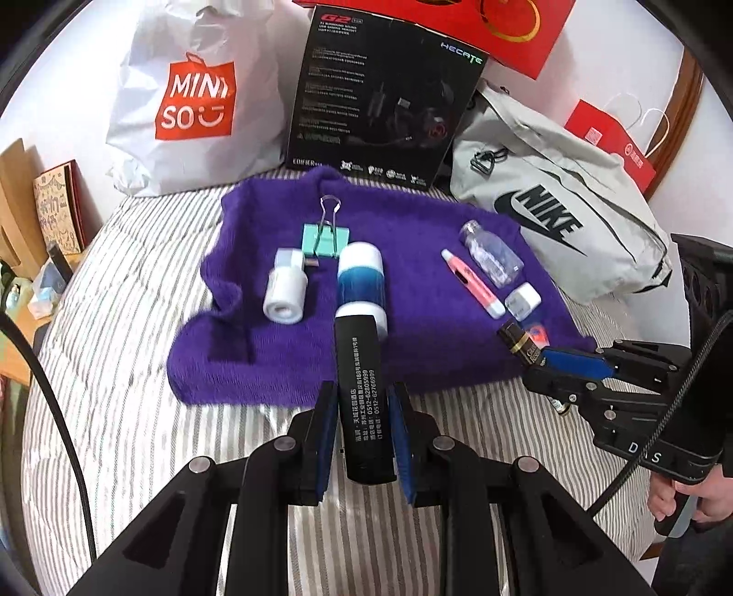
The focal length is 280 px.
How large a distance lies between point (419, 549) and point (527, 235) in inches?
14.67

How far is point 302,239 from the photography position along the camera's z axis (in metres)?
0.254

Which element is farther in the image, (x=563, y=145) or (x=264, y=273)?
(x=563, y=145)

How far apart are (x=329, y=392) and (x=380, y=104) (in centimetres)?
32.6

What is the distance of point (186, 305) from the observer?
0.195 m

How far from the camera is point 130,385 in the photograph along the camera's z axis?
0.484ft

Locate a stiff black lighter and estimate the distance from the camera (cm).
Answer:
(364, 389), 12.0 cm

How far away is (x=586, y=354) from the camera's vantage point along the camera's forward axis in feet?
0.486

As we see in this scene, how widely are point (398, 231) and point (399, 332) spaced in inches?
5.12

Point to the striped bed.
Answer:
(115, 366)

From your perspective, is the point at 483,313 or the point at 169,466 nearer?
the point at 169,466

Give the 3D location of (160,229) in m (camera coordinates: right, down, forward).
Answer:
(-0.214, -0.093, 0.231)

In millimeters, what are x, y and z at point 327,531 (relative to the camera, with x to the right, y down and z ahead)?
(-21, 128, 133)

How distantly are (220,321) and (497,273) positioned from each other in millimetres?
264

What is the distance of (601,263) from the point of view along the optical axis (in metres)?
0.268

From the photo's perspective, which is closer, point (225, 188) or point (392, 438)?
point (392, 438)

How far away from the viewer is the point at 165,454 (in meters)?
0.132

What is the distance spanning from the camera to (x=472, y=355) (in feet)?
0.610

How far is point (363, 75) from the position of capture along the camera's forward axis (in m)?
0.231
